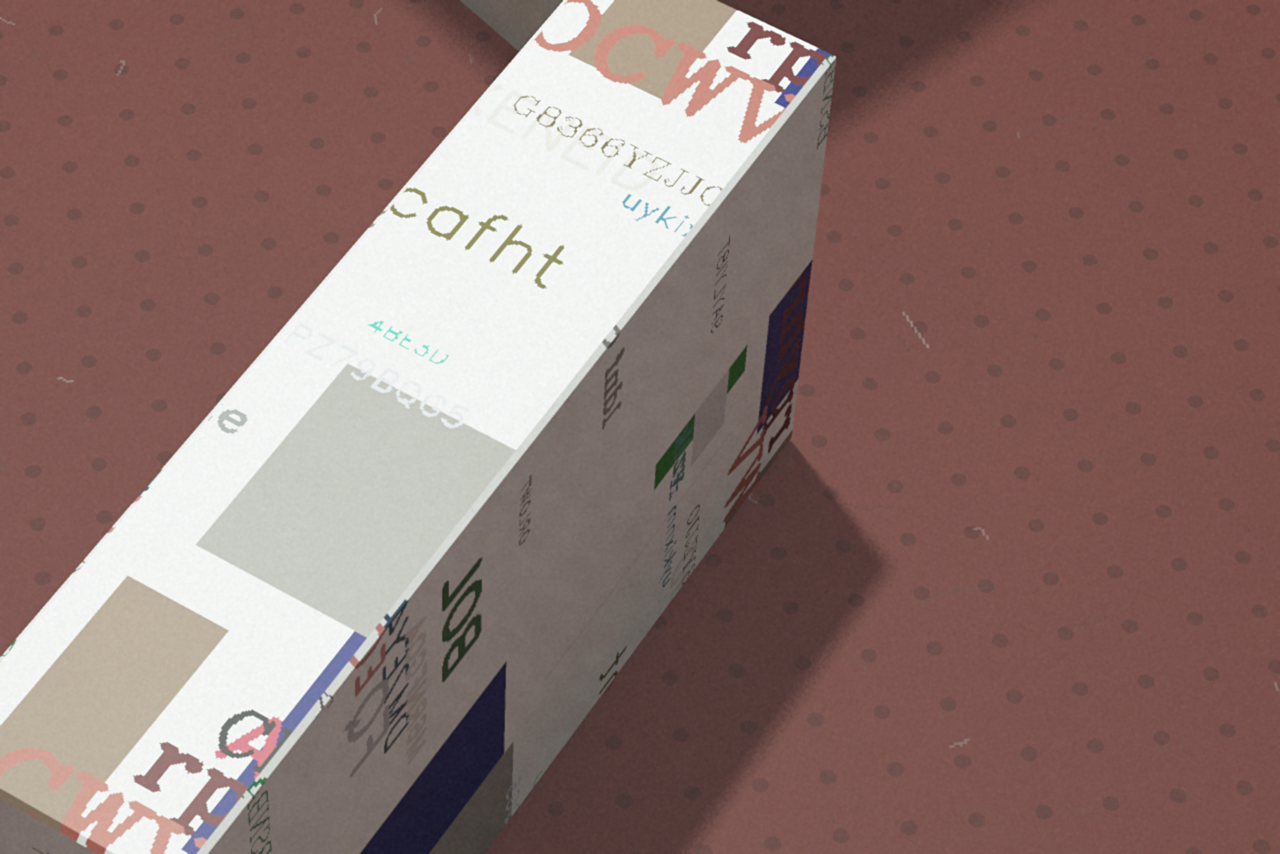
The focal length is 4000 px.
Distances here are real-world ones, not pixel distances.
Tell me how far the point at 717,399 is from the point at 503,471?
0.253 feet

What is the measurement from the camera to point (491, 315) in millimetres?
531

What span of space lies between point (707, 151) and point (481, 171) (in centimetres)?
3.1

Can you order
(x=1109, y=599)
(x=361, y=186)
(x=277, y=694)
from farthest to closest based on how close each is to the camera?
(x=361, y=186)
(x=1109, y=599)
(x=277, y=694)

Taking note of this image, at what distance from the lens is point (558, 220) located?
54.1cm

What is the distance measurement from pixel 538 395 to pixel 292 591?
44mm

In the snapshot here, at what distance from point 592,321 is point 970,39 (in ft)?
0.58

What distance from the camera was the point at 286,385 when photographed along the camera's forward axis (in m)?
0.52

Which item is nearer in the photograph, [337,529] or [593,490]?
[337,529]

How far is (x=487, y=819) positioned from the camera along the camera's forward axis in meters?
0.58

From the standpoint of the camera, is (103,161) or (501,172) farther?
(103,161)

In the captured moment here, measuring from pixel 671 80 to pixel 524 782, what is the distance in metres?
0.11

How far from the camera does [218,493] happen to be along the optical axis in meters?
0.51

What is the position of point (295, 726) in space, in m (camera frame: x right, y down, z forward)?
(-0.042, 0.037, 0.491)

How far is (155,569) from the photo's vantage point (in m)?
0.50

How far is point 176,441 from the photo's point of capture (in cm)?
62.9

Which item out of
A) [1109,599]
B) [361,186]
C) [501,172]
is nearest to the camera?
[501,172]

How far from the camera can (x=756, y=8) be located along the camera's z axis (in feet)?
2.26

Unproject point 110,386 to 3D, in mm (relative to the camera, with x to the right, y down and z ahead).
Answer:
(-84, -6, 635)

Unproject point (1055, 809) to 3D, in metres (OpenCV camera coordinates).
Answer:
(0.062, 0.057, 0.595)

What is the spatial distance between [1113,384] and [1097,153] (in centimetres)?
4.9

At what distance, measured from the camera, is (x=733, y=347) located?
0.58 metres

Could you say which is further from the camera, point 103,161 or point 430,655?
point 103,161
